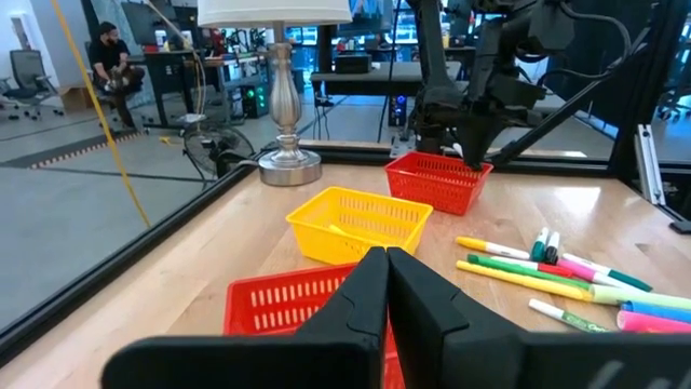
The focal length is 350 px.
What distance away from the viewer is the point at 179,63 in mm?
3865

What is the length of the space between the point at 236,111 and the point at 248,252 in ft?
14.152

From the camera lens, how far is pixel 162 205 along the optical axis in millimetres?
2567

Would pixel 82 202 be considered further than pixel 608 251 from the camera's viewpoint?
Yes

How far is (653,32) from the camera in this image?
58.0cm

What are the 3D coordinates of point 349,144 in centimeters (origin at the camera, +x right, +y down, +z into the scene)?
(0.2, -13.5, 88.0)

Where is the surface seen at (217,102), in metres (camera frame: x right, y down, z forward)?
(-1.588, -1.165, 4.234)

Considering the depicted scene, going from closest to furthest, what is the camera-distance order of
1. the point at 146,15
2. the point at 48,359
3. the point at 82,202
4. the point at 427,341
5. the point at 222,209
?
the point at 427,341, the point at 48,359, the point at 222,209, the point at 82,202, the point at 146,15

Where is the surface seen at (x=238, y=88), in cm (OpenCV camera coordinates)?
(-138.8, -138.5, 439.2)

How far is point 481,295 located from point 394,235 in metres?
0.141

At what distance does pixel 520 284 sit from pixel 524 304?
32 mm

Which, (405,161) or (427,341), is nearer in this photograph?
(427,341)

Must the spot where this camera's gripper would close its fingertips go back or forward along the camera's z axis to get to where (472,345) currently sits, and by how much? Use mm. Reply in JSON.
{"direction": "back", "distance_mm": 62}

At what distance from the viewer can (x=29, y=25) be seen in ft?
15.132

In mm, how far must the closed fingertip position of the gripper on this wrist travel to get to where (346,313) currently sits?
46

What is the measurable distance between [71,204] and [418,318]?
3300 mm

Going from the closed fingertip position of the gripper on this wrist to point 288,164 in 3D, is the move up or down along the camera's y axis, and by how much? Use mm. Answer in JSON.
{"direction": "up", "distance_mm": 84}

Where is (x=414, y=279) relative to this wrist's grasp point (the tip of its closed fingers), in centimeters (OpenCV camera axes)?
(0.5, 0.0, -2.9)

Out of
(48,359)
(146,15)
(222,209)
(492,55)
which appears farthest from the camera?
(146,15)

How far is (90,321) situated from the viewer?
36.0 centimetres

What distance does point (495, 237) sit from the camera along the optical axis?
0.494 metres

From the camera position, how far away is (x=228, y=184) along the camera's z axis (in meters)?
0.677

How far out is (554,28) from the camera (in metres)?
0.431

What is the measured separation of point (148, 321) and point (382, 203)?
307 millimetres

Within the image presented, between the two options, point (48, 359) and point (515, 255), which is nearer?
point (48, 359)

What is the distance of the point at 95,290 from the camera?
1.304 ft

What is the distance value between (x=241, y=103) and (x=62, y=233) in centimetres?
268.3
